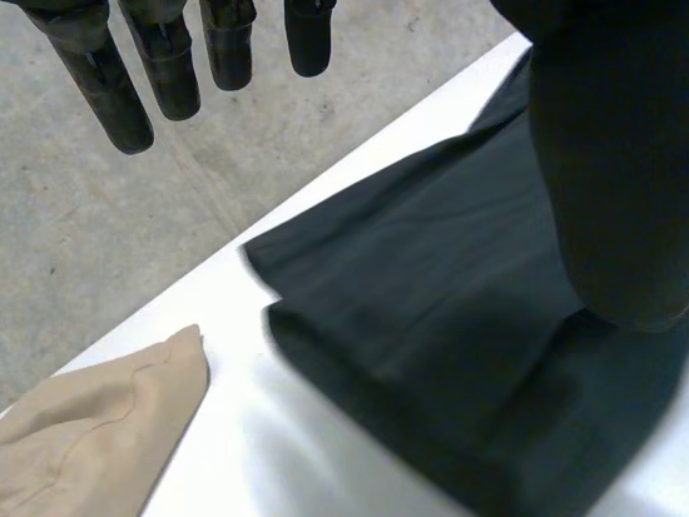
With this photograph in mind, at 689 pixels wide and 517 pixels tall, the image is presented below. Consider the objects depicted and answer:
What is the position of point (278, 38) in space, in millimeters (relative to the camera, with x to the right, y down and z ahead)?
(-90, -302, 667)

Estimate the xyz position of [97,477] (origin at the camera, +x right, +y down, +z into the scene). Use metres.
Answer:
(-0.122, 0.109, 0.237)

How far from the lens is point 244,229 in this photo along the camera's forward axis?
2.215ft

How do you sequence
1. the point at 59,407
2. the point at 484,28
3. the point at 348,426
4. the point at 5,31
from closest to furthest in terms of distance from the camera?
the point at 348,426, the point at 59,407, the point at 5,31, the point at 484,28

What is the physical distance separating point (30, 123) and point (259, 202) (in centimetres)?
28.7

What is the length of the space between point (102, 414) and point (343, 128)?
53.9cm

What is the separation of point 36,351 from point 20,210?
0.546 ft

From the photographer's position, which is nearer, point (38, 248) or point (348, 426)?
point (348, 426)

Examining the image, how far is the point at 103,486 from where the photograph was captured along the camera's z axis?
0.234 meters

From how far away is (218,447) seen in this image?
0.860 ft

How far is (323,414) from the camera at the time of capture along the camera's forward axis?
0.243 m

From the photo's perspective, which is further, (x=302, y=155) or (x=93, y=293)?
(x=302, y=155)

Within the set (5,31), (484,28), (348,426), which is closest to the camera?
(348,426)

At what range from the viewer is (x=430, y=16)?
2.568 feet

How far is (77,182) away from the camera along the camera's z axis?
1.863 feet

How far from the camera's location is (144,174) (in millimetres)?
604

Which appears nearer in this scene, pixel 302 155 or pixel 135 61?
pixel 135 61

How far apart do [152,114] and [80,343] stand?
29.7 centimetres

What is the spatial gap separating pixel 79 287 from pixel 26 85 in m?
0.237

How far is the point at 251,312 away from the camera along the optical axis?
1.299 feet

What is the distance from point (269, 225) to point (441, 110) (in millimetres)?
269

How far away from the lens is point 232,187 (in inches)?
25.99

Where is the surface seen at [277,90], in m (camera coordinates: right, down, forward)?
(-0.093, -0.232, 0.675)
